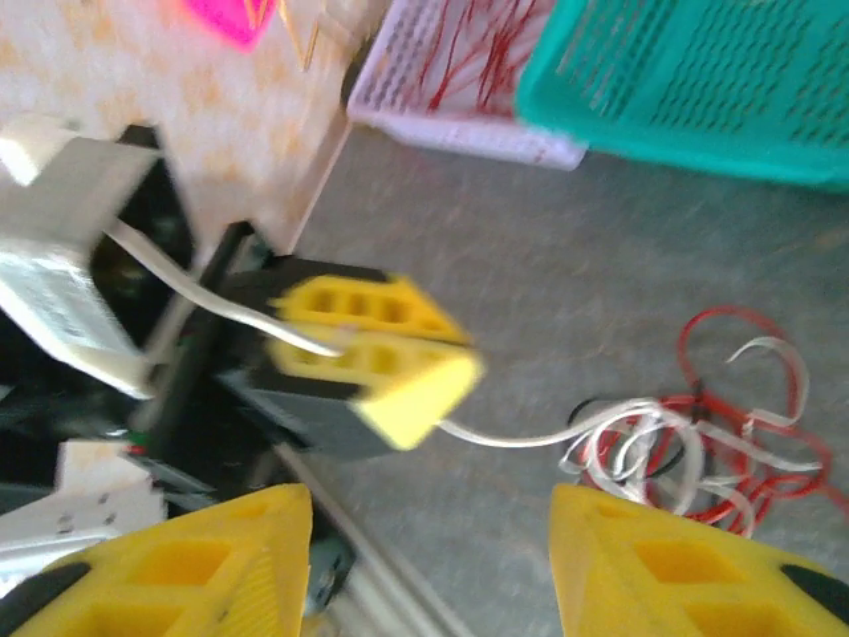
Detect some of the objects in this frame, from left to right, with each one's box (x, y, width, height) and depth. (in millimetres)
1. pink plastic object: [348, 0, 238, 170]; 557 mm
2. teal plastic basket: [517, 0, 332, 190]; 364 mm
3. red wire: [598, 305, 251, 228]; 301 mm
4. red cable: [677, 305, 120, 113]; 329 mm

